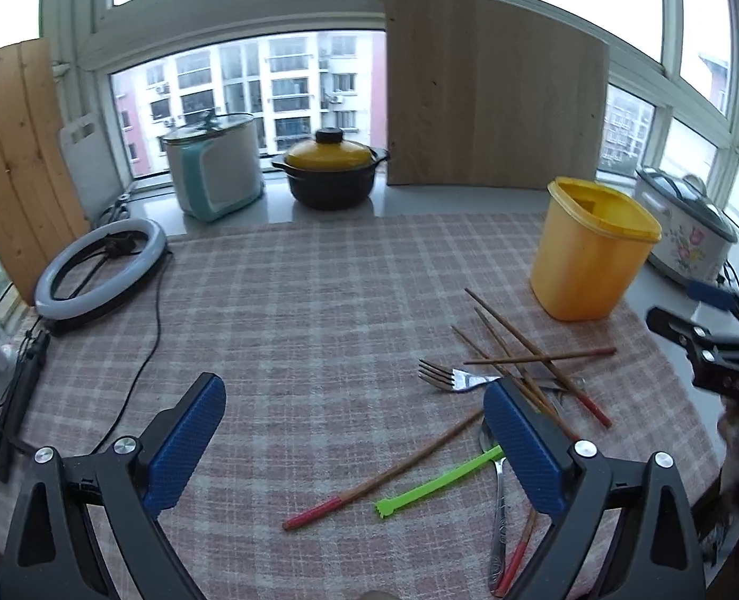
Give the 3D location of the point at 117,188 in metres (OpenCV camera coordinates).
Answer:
(-0.581, -0.254, 0.556)

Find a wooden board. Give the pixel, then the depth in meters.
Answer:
(493, 91), 0.506 meters

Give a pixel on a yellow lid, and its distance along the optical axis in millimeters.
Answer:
[330, 155], 469 millimeters

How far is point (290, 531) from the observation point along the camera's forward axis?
0.186 meters

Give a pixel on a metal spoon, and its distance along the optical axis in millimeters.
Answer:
(500, 519), 193 millimeters

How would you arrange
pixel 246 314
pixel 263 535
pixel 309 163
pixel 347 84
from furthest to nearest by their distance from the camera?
pixel 347 84 → pixel 309 163 → pixel 246 314 → pixel 263 535

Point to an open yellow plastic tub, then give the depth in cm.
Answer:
(588, 249), 27.2 cm

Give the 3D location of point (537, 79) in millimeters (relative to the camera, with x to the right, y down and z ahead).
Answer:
(354, -445, 492)

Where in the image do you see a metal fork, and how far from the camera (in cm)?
[448,376], 29.2 cm

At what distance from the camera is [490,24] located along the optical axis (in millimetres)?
419

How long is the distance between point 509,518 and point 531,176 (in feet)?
2.183

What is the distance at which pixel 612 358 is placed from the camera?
0.301 m

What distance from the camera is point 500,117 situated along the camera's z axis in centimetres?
54.0

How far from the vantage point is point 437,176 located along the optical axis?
0.605m

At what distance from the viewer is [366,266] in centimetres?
40.9

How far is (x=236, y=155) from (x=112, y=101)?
40.7cm

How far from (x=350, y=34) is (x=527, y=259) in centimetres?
54.6

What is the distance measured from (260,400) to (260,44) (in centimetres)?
65.1

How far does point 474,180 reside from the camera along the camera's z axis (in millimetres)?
617

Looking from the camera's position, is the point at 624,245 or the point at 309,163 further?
the point at 309,163

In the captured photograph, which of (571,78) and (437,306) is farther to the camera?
(571,78)

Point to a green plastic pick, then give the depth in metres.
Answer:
(440, 482), 0.215 metres

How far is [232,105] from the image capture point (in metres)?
0.561
